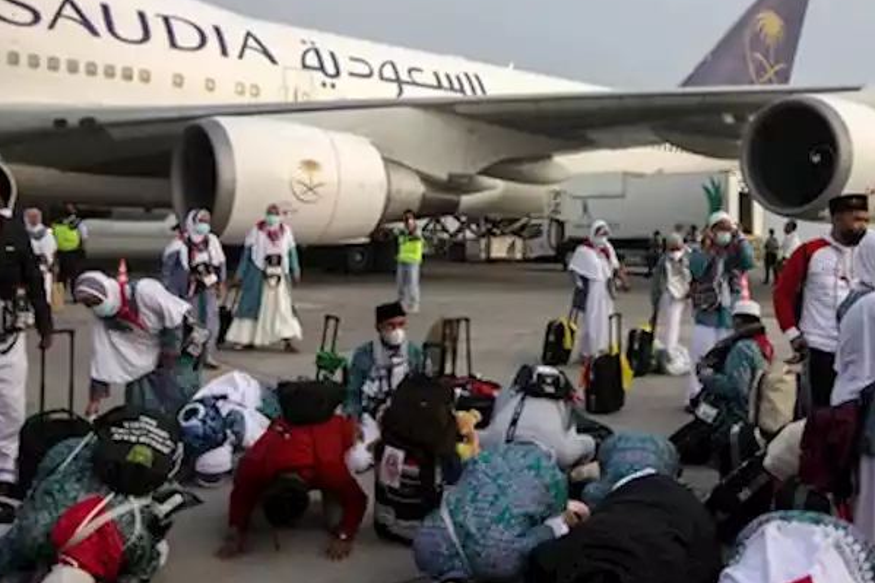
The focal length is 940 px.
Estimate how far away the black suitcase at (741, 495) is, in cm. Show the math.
Opposite edges: (716, 535), (778, 481)
Actual span ~ 32.1 cm
Apparent span = sqrt((778 - 716)**2 + (535 - 481)**2) = 82 px
Depth = focal length * actual span / apparent span = 940 * 32.1 / 82 = 368.0 cm
